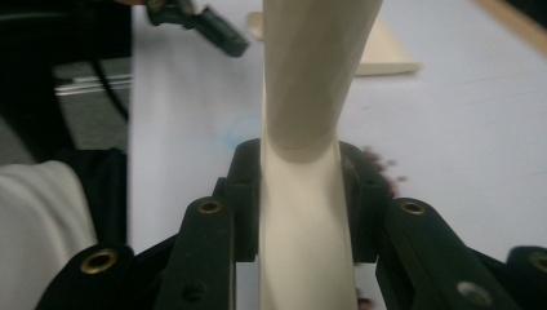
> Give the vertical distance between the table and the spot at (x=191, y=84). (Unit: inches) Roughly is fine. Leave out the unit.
0
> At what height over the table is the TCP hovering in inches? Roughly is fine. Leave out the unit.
4
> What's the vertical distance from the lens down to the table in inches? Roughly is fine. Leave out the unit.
8
